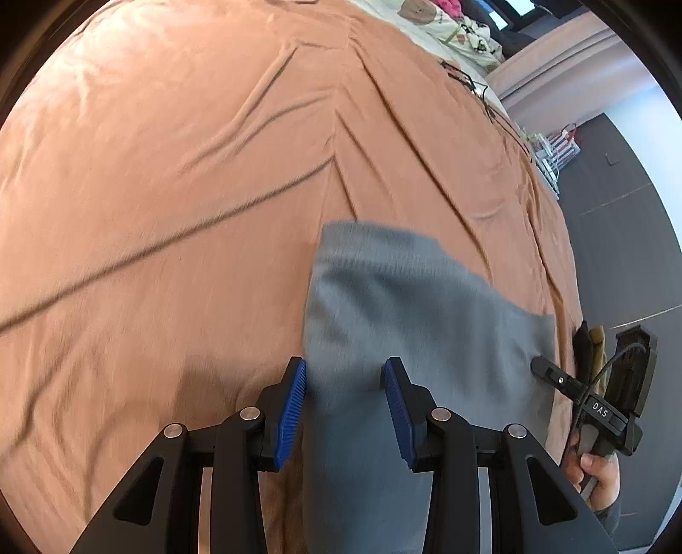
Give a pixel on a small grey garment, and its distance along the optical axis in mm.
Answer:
(405, 298), 137 mm

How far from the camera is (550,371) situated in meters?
0.201

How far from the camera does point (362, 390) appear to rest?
11.7cm

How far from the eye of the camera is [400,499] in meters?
0.112

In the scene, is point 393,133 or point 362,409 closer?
point 362,409

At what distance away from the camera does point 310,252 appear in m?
0.144

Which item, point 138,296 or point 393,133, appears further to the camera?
point 393,133

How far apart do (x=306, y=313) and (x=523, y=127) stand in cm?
182.1

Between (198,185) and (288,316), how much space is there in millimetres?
87

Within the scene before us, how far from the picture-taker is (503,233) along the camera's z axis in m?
0.293

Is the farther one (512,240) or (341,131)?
(512,240)

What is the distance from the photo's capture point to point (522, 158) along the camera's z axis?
43.3 centimetres

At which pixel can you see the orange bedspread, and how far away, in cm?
(170,213), 10.7 cm

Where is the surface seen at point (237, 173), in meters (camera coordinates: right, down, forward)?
(-0.061, -0.070, 0.132)

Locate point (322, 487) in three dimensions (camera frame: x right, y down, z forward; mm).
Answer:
(-10, 90, 99)

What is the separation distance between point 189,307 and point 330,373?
2.77 inches

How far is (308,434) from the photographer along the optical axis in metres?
0.108

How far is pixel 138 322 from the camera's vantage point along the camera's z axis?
89mm

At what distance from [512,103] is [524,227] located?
132.8 cm
